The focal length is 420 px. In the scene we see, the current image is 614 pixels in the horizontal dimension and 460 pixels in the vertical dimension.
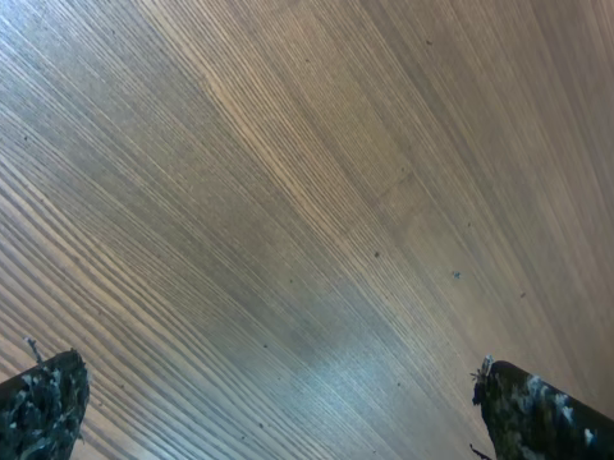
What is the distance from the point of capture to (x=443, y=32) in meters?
0.35

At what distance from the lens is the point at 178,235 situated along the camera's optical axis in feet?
0.96

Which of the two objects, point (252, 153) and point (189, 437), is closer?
point (252, 153)

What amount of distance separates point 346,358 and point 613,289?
0.39 metres

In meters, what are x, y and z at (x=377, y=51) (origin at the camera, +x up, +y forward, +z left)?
(0.139, 0.326, -0.055)

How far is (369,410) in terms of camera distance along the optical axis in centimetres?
40.8

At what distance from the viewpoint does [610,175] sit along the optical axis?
481 millimetres

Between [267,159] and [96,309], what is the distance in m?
0.16

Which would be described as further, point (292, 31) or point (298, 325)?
point (298, 325)

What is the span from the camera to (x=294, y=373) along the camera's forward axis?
36.2cm

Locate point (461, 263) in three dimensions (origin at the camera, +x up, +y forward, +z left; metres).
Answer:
(-0.034, 0.415, -0.152)

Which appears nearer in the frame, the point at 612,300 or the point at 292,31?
the point at 292,31

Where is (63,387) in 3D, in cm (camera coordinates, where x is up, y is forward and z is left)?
(-3.3, 8.3, 5.0)

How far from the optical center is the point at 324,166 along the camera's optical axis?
32.9 cm

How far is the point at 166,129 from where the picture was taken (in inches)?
10.79

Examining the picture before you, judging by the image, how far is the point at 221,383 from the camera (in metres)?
0.34

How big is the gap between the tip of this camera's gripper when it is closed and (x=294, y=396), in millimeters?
296

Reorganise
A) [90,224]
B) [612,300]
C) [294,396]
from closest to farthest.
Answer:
[90,224]
[294,396]
[612,300]

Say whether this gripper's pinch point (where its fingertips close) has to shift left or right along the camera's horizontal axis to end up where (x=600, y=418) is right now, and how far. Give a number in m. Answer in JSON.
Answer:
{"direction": "right", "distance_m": 0.053}

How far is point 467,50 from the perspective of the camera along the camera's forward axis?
0.36 meters

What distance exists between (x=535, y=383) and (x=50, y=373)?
9.5cm

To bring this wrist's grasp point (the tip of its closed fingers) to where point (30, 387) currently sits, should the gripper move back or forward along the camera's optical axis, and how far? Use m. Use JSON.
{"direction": "back", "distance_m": 0.022}

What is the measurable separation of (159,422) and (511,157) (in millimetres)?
396

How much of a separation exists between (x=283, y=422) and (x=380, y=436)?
0.12 m

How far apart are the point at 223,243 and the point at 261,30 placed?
0.504ft

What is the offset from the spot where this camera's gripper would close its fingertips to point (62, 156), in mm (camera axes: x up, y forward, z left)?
(80, 157, 149)

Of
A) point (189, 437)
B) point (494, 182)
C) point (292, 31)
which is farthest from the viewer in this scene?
point (494, 182)
